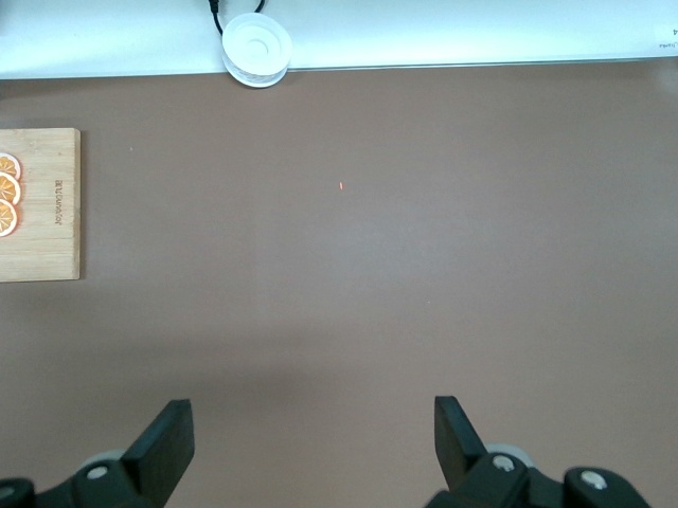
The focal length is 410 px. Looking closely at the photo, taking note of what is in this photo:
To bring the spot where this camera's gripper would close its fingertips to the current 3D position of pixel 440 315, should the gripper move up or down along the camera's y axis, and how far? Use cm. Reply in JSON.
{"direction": "down", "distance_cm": 3.5}

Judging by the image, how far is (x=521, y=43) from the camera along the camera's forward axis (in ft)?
2.216

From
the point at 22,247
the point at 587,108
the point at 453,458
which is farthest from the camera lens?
the point at 587,108

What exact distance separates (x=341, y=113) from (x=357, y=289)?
286mm

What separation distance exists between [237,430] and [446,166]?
0.531 m

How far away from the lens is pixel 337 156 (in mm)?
660

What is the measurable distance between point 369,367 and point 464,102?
0.457 meters

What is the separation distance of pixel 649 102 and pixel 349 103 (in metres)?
0.500

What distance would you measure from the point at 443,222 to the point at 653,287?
355mm

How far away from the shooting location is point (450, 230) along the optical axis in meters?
0.656

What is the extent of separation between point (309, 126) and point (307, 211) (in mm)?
139

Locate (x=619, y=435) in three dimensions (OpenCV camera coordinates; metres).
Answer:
(0.437, 0.284, 0.640)

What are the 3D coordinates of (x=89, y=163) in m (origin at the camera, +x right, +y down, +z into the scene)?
(-0.405, -0.148, 0.653)

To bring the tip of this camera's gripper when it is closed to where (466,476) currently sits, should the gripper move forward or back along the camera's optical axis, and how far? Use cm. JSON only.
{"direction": "back", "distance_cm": 5.8}

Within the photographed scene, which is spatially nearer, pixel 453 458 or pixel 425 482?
pixel 453 458

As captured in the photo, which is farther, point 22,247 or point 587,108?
point 587,108

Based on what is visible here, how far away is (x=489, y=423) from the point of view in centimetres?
63.7

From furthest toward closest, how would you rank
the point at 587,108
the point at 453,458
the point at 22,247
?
the point at 587,108
the point at 22,247
the point at 453,458

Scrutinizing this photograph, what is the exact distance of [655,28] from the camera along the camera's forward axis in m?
0.680

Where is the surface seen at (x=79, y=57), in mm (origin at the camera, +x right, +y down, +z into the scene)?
(-428, -324, 663)

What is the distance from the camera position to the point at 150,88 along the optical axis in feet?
2.174

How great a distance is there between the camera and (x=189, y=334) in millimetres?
639

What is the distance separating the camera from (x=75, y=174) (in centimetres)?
63.5

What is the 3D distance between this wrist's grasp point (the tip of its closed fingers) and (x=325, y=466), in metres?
0.537

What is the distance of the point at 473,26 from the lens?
676mm

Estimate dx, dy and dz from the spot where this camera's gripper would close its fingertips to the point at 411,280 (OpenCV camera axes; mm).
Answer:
(121, -20, 486)

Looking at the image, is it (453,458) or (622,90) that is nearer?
(453,458)
